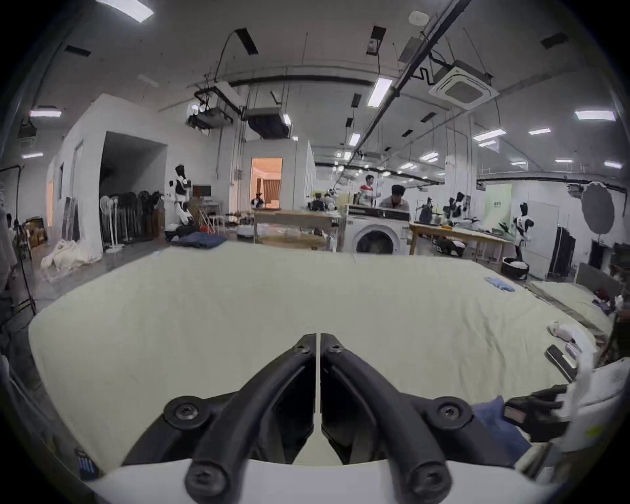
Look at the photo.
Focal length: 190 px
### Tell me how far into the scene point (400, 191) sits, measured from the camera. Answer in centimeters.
243.0 cm

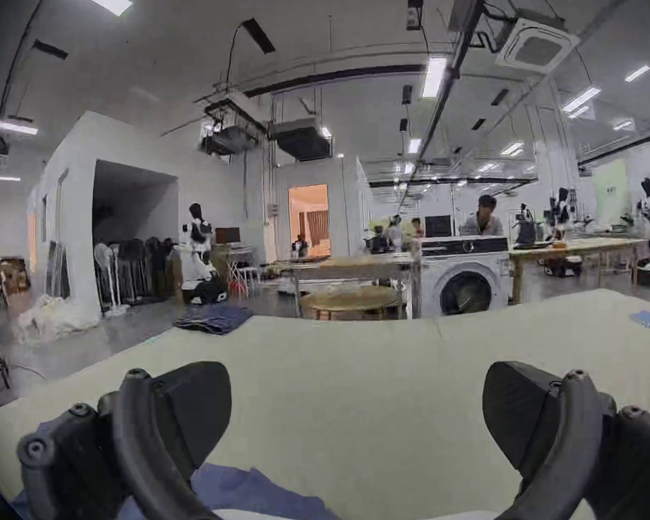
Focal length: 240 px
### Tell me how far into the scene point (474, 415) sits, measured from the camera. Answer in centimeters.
32.5 cm

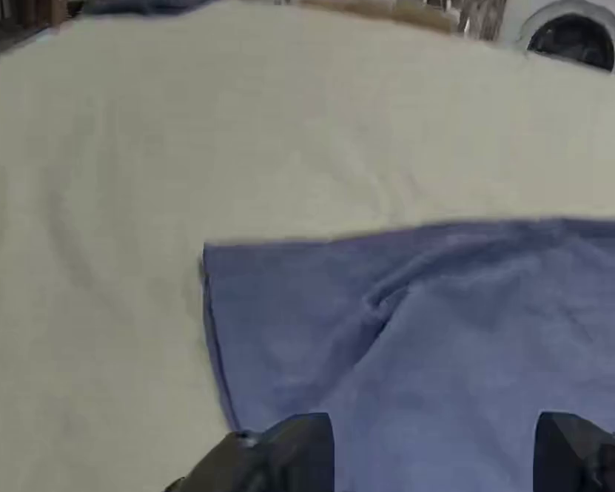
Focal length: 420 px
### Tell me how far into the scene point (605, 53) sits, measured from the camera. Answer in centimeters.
115.0 cm

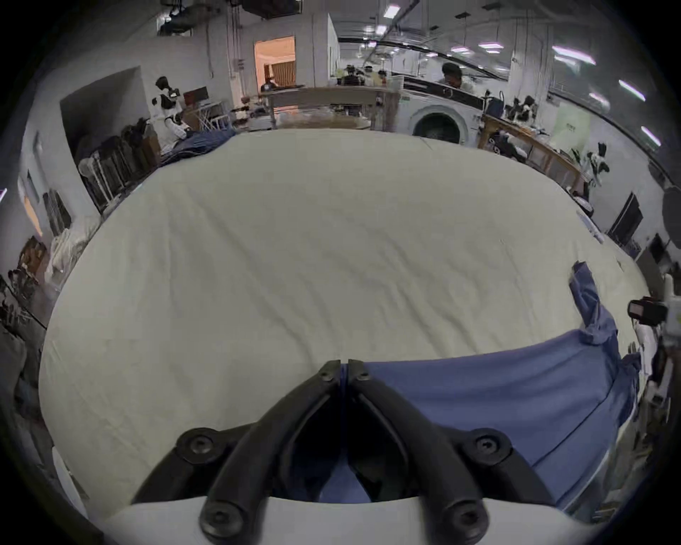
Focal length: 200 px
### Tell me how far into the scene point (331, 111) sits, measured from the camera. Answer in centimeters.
142.3 cm

